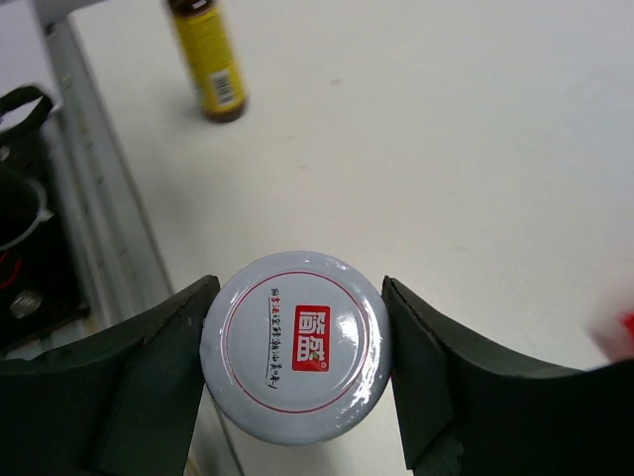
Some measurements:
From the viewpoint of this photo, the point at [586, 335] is 25.7 cm away.
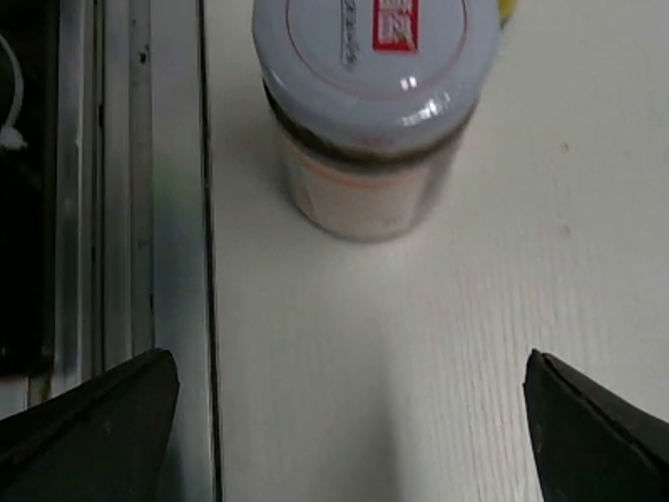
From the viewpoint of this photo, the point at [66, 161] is 25.4 cm away.
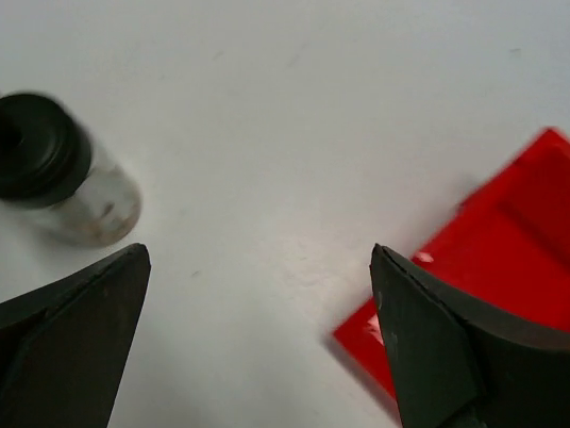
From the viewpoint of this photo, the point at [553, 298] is 29.3 cm away.
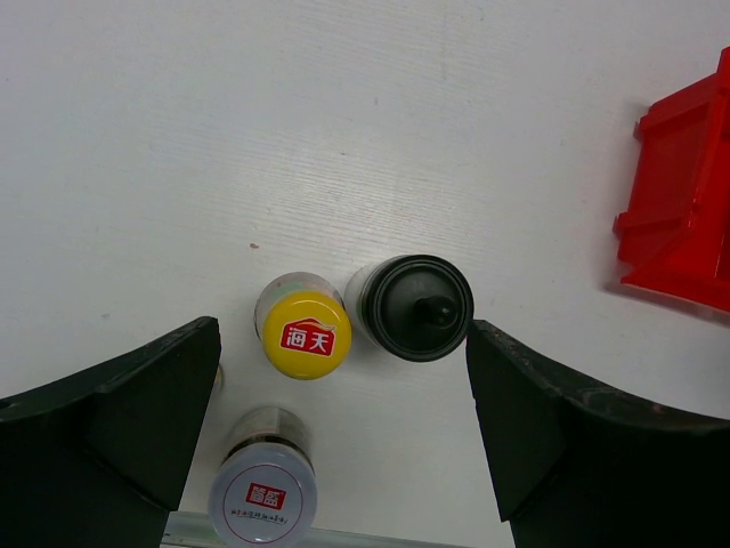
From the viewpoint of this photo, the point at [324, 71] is 35.4 cm away.
